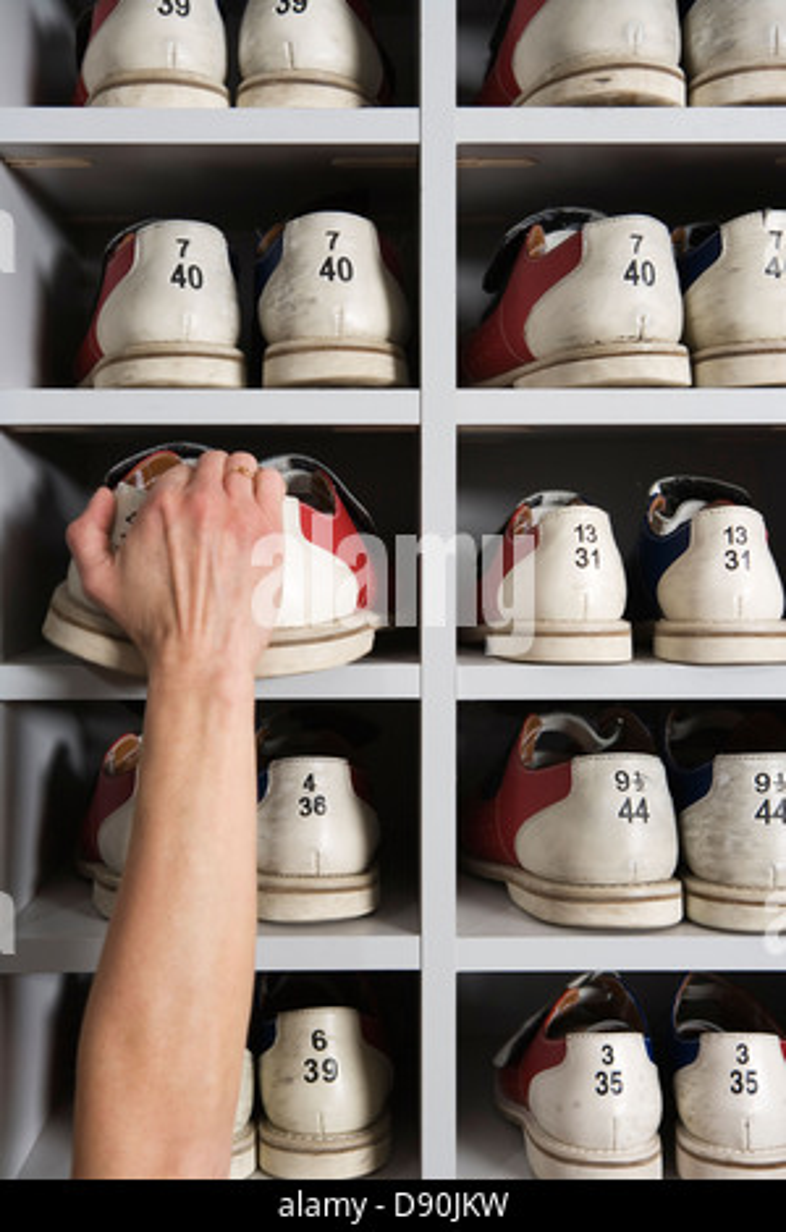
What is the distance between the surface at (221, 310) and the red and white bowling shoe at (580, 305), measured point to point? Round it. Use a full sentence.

From the surface at (221, 310) to the red and white bowling shoe at (580, 305) it is 19 cm.

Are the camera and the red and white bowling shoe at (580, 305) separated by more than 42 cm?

Yes

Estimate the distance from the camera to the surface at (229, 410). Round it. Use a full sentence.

The surface at (229, 410) appears at a camera distance of 82 cm.

